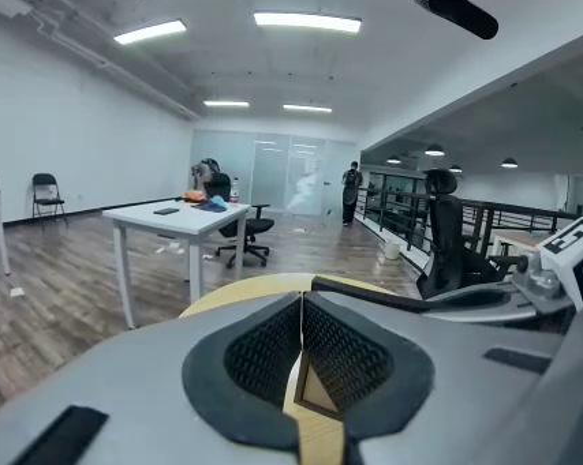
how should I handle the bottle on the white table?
Grip it gently around the middle and keep it upright so it doesn't get crushed or spill.
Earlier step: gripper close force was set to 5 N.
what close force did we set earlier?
5 N
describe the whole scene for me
A large office-like room with a wood-look floor, white walls and bright ceiling lights. A white table with some items on it stands left of center with a black office chair behind it, and a black railing runs along the right. The gripper's grey body and black textured fingers fill the foreground.
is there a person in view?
Yes, standing near the railing.
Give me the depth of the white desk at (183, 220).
1.01 m
